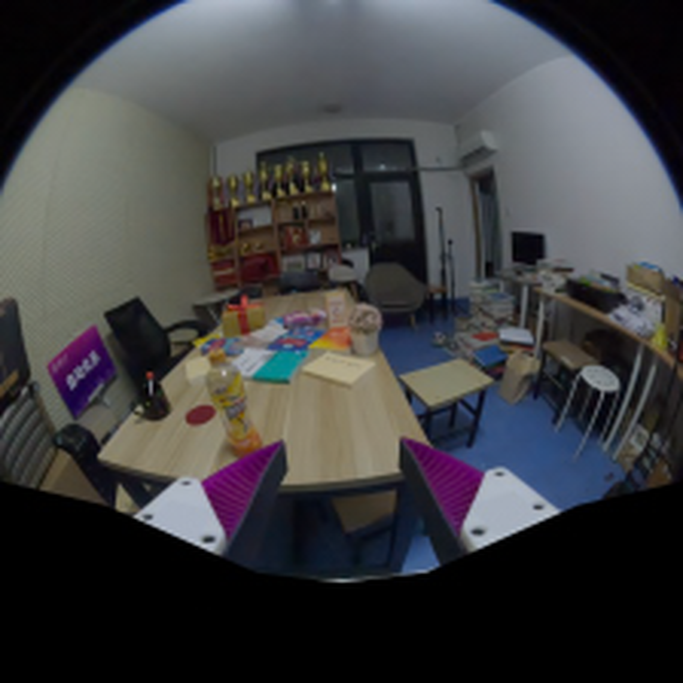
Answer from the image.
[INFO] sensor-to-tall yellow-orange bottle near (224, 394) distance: 43 cm
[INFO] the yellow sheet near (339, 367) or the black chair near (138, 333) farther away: The black chair
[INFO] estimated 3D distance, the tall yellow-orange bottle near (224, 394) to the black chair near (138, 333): 164 cm
